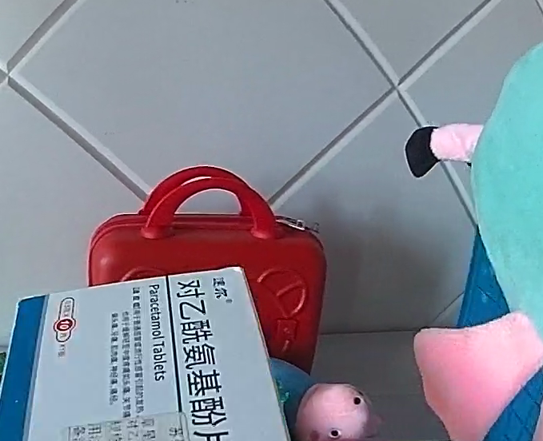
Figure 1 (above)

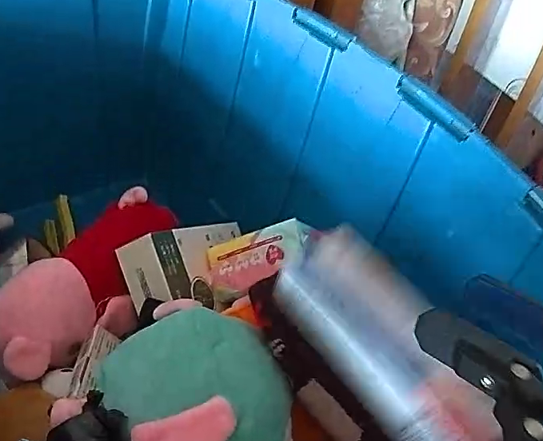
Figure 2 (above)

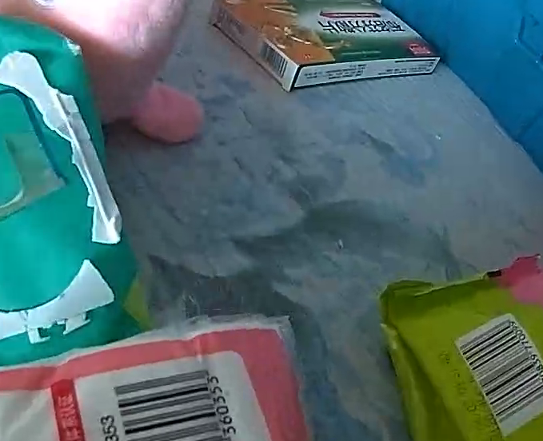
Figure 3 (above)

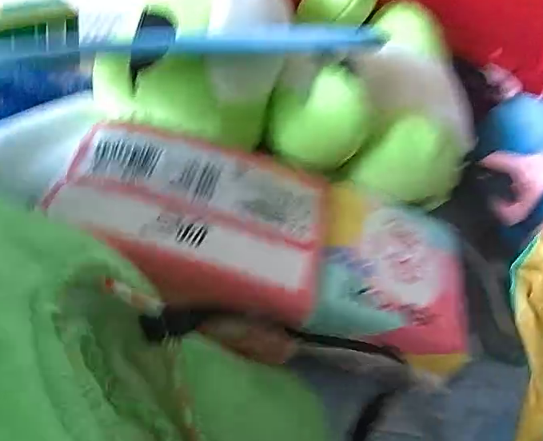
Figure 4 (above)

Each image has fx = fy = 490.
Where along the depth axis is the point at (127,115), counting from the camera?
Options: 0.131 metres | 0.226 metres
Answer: 0.226 metres
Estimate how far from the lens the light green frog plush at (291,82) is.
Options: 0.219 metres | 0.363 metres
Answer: 0.219 metres
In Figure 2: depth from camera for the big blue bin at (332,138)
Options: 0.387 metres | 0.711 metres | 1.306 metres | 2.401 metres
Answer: 0.387 metres
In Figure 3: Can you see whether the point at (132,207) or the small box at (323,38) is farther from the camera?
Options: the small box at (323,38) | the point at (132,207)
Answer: the small box at (323,38)
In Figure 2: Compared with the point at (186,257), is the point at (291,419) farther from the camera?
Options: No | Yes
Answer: No
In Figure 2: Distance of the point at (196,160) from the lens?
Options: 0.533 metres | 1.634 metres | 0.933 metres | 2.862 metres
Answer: 0.533 metres
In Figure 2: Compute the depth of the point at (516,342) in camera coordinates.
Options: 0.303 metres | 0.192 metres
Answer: 0.192 metres
